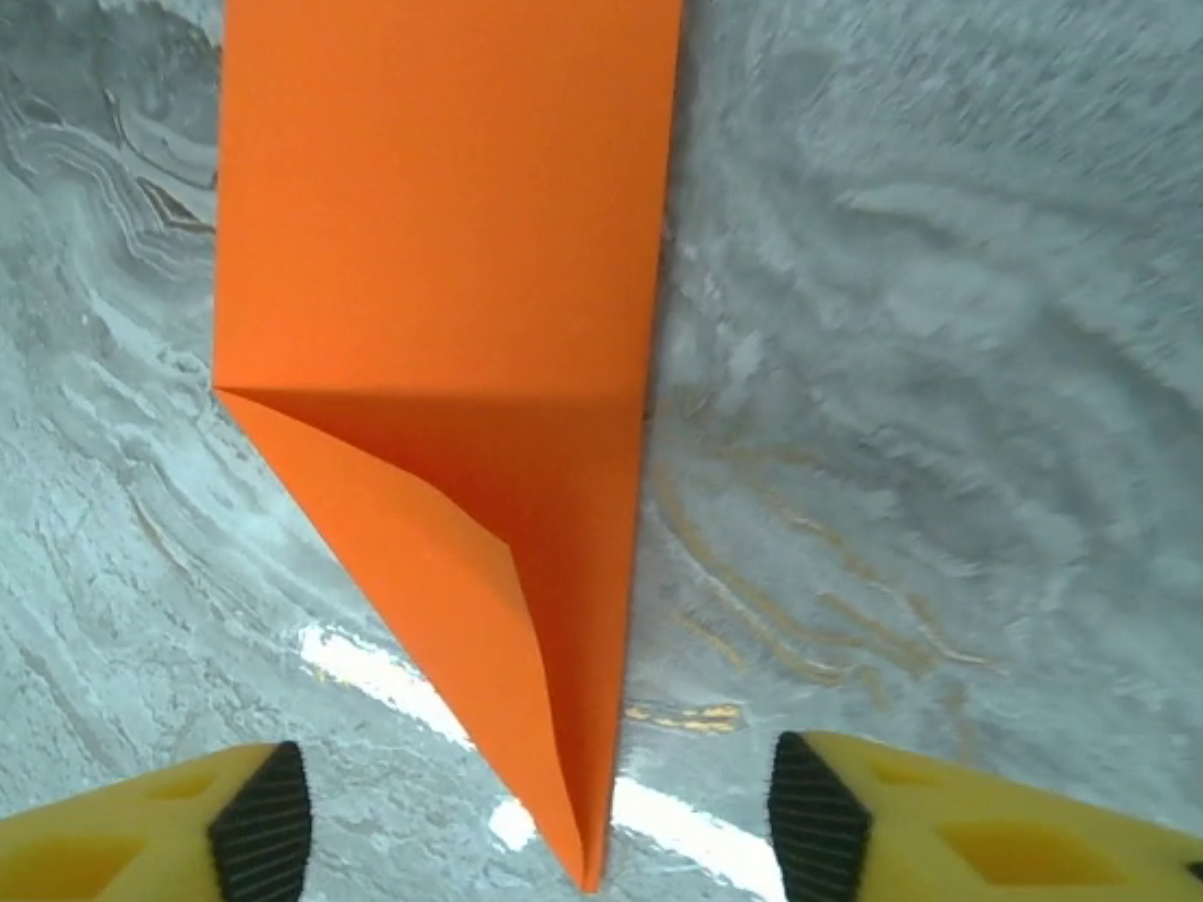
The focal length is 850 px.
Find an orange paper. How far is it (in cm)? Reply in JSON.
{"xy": [447, 101], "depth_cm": 16.8}
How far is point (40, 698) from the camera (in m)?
0.231
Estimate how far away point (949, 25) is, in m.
0.148
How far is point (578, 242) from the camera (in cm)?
16.5
